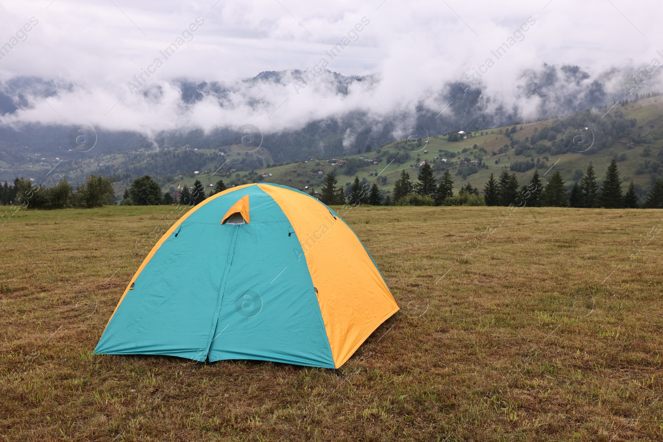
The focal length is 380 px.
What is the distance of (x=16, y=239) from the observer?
17016 mm

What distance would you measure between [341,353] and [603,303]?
6196 mm

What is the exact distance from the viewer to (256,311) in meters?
6.06

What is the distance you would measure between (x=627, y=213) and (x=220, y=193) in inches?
1022

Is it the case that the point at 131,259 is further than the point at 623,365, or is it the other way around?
the point at 131,259

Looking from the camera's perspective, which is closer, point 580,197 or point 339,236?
point 339,236

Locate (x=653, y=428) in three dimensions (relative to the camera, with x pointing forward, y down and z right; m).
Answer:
(4.34, 2.36, 3.66)

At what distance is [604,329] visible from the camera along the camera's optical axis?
6.93 metres

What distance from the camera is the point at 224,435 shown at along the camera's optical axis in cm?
435

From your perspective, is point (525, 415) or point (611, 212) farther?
point (611, 212)

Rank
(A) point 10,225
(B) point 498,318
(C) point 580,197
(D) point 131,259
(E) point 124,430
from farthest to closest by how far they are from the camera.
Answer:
(C) point 580,197 > (A) point 10,225 > (D) point 131,259 > (B) point 498,318 > (E) point 124,430

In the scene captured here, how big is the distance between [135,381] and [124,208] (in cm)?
2978

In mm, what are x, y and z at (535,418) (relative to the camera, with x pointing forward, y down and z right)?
(4586, 2370, 2447)

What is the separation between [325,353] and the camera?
5.75m

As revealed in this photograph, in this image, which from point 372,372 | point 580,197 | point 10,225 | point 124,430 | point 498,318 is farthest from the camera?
point 580,197

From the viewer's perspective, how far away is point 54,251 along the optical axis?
47.8ft

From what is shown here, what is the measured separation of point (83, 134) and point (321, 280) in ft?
49.2

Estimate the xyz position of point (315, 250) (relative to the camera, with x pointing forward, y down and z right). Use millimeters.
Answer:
(6746, 527, -275)

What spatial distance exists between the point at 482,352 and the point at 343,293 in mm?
2452

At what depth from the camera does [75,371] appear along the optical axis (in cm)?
569

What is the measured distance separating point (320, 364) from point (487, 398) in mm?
2321

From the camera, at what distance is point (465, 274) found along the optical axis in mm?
10883

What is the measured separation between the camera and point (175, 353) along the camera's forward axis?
5.89 m
